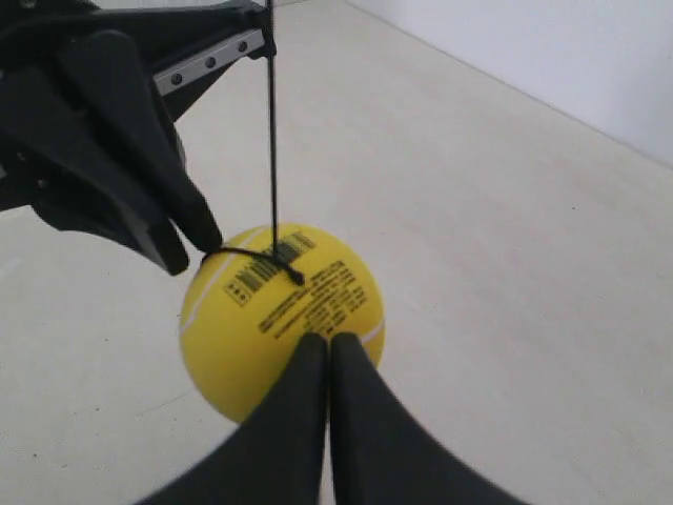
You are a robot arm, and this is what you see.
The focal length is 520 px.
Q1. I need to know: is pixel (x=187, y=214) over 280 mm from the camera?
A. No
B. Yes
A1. A.

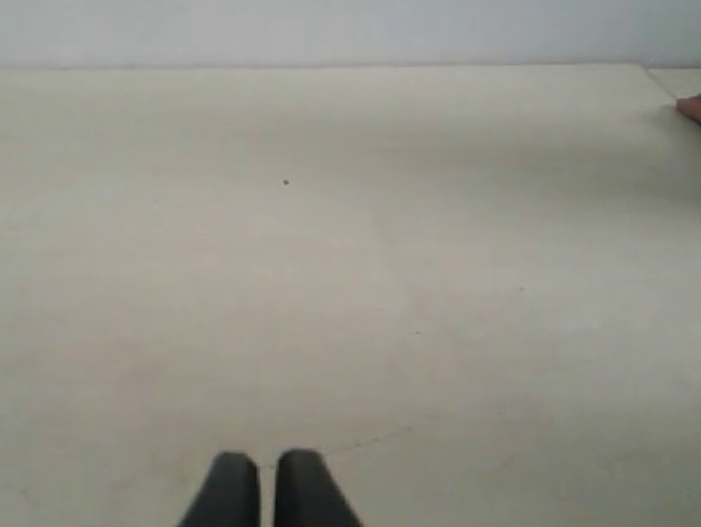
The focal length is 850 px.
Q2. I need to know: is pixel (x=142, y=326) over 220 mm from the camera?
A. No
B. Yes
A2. B.

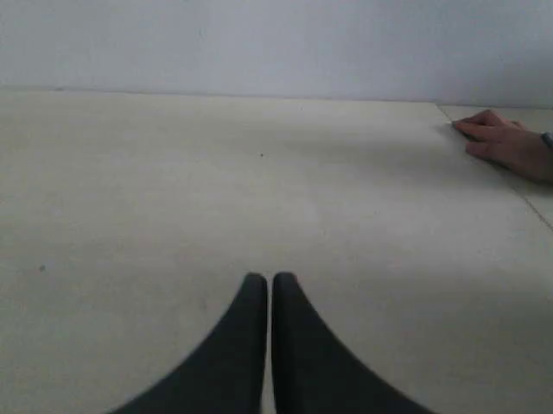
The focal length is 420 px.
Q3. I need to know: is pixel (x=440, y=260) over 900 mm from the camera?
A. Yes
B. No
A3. B.

